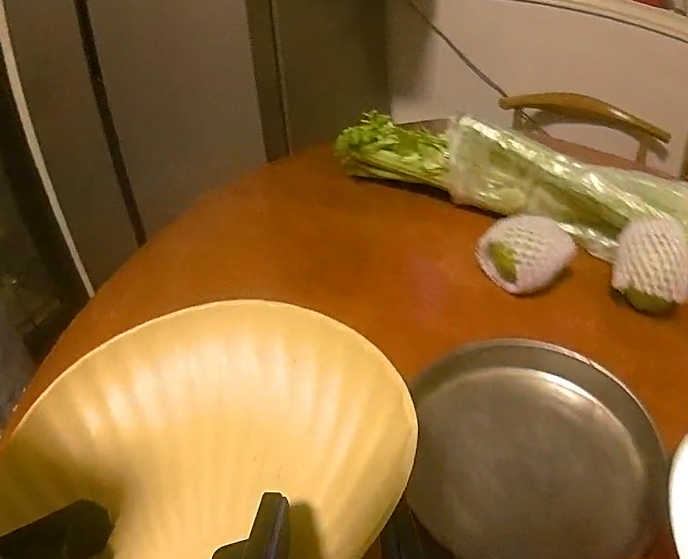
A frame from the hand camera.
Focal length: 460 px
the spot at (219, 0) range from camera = 73.0 centimetres
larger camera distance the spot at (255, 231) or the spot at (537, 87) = The spot at (537, 87)
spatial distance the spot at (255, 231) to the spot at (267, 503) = 31.8 centimetres
